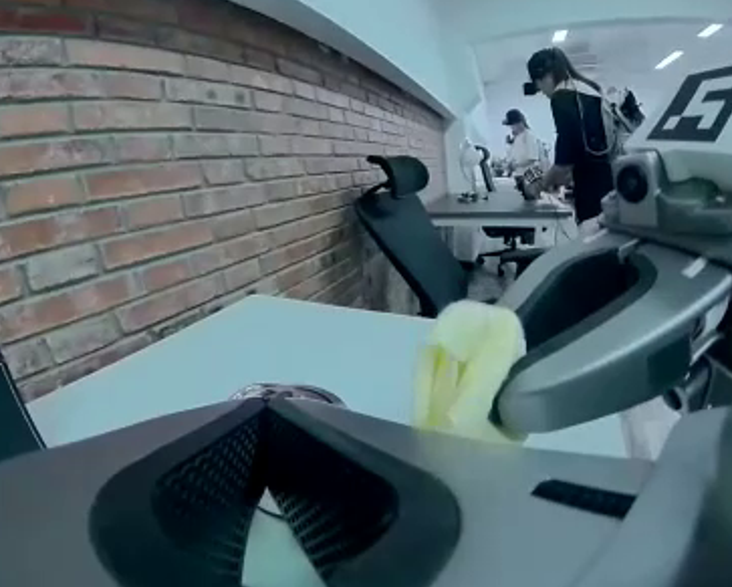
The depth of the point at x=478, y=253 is 343 cm.
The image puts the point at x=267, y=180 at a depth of 71 cm.
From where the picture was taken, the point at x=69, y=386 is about 30 cm away.
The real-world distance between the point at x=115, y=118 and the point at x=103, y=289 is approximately 30 cm.
